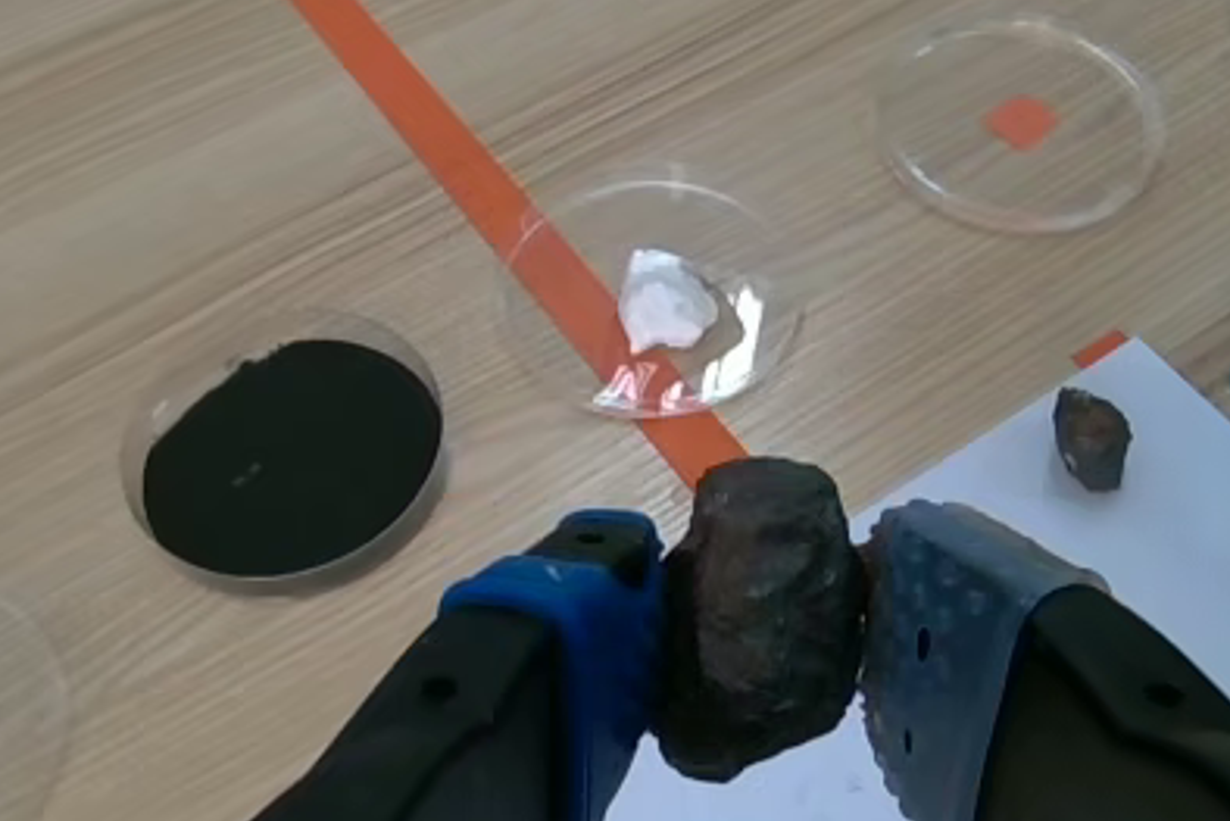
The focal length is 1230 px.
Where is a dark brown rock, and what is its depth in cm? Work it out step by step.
Pixel: (763, 588)
Edge pixels: (754, 761), (776, 459)
Size in the image = √((776 − 754)² + (761 − 459)²) = 303 px
Physical size ≈ 3.5 cm
Depth = focal length × physical size / size in the image = 1230 × 3.5 / 303 = 14.2 cm
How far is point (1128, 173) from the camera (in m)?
0.388
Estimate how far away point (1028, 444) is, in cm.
34.1
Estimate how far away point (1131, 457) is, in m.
0.338
